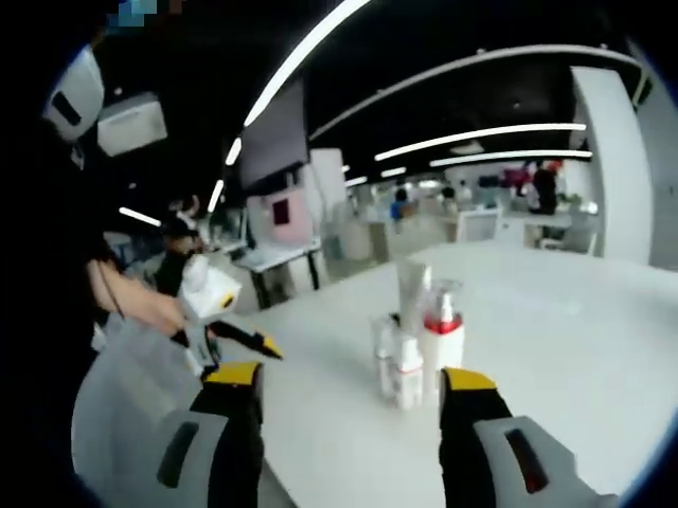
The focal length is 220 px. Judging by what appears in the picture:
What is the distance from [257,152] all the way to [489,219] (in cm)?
178.7

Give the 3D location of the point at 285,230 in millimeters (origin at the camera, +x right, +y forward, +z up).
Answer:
(-295, 957, 155)

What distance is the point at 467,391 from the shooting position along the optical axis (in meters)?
0.078

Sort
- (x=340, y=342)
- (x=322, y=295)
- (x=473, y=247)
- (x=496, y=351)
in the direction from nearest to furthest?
(x=496, y=351) < (x=340, y=342) < (x=322, y=295) < (x=473, y=247)

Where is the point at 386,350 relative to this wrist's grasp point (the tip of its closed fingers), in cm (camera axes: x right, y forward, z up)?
(2.8, 11.9, -4.4)

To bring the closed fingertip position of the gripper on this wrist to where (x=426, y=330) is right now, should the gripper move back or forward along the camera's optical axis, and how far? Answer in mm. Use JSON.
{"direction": "forward", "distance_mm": 102}

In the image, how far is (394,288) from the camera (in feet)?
2.245

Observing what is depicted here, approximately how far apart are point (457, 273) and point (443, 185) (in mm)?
4683

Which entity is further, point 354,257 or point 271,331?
point 354,257

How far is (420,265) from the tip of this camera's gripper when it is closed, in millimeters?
144

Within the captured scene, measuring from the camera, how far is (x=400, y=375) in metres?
0.222

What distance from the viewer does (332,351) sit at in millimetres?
408

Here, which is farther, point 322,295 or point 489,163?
point 489,163

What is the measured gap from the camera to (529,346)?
287 mm

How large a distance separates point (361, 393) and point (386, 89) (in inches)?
136.70

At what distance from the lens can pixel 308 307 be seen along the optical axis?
2.089 ft

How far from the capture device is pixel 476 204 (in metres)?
4.270

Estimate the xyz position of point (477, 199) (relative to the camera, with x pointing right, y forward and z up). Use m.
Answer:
(2.726, 4.234, 1.439)

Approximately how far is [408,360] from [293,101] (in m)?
0.849

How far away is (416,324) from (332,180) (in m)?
4.839

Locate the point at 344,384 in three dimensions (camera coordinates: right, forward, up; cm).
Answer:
(-1.2, 31.4, -18.5)

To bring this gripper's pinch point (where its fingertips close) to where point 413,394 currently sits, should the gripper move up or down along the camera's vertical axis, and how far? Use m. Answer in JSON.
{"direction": "down", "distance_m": 0.098}

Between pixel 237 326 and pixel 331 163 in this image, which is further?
pixel 331 163

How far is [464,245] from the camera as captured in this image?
1118mm

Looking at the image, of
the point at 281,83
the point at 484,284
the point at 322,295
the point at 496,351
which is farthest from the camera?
the point at 281,83

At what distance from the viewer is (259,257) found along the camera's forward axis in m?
0.839

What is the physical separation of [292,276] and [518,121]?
493.7cm
